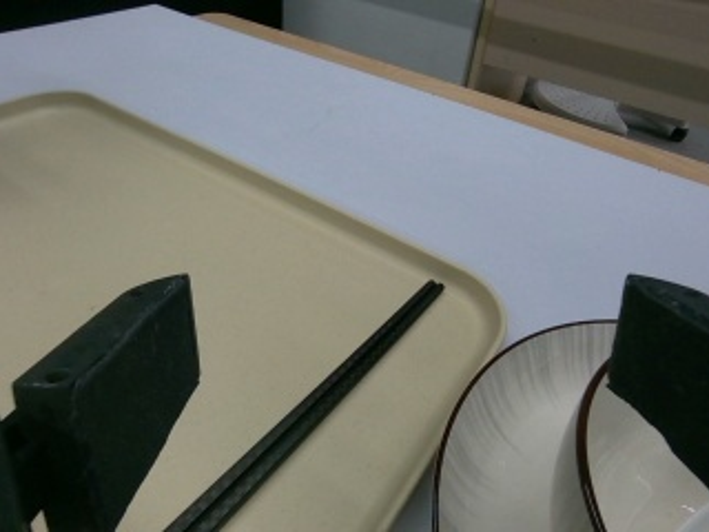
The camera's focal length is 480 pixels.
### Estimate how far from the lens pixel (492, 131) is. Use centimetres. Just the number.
39.2

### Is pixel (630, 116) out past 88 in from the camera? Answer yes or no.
No.

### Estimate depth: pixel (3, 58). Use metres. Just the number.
0.444

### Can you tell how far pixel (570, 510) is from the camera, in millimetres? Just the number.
105

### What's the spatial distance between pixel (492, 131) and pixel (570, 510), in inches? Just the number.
13.3

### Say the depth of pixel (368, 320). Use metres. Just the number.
0.223

